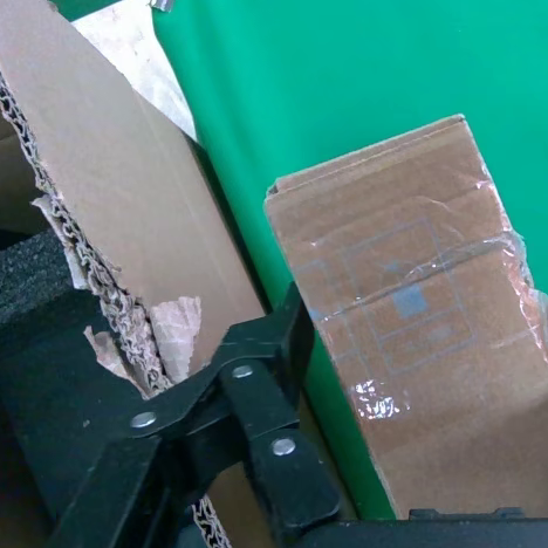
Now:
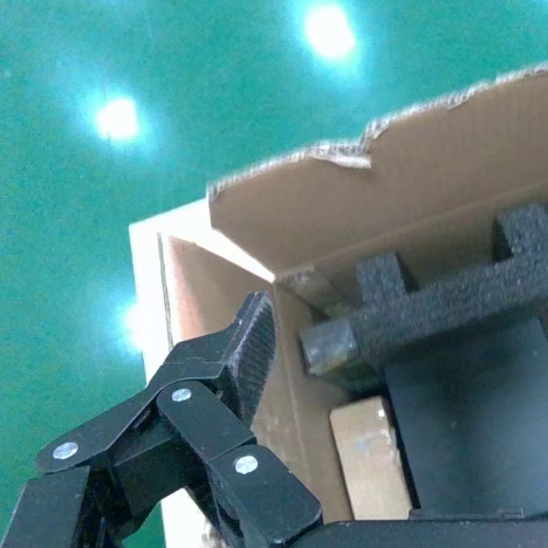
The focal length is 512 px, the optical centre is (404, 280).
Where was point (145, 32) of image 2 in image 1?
out of view
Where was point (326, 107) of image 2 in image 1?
out of view
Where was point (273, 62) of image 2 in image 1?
out of view
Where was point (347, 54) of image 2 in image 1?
out of view
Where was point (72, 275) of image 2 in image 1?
out of view
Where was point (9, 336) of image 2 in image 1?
out of view
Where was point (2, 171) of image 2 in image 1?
out of view
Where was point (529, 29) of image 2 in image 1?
out of view
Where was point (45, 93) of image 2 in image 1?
out of view
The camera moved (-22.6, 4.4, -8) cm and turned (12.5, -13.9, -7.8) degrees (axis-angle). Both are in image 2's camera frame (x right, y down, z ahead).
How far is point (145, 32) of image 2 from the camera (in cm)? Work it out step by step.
Same point in image 1: out of view, so can't triangulate
Estimated depth ≈ 59.4 cm
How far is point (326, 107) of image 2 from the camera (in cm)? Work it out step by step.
Same point in image 1: out of view, so can't triangulate
Estimated depth ≈ 53.4 cm
